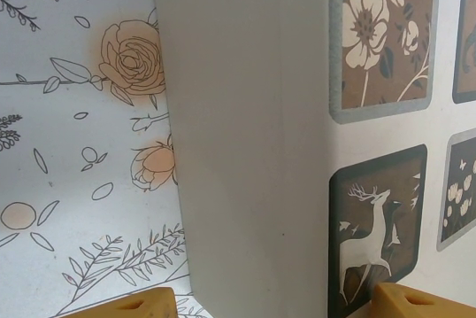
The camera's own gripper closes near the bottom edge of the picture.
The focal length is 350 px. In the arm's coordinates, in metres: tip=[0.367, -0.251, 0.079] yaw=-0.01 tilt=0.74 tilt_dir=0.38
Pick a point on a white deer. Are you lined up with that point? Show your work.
White deer: at (365, 251)
Going straight down, the gripper lands at: (273, 302)
Offset right in the image ≈ 0.014 m
Offset up in the image ≈ 0.017 m
Image right, in the arm's axes = (cos(yaw), sin(yaw)) = (cos(-0.01), sin(-0.01)) = (1.000, -0.010)
Image up, in the arm's axes = (-sin(yaw), cos(yaw)) = (0.010, 1.000)
Move = offset right × image right + offset up × image up = 0.014 × (1.000, -0.010) + 0.017 × (0.010, 1.000) = (0.014, 0.017) m
Target = tip + move = (0.367, -0.251) + (0.014, 0.017) = (0.381, -0.234) m
Distance to move = √(0.014² + 0.017²) = 0.022 m
Lined up (within 0.02 m)? 0.022 ≥ 0.02, so no
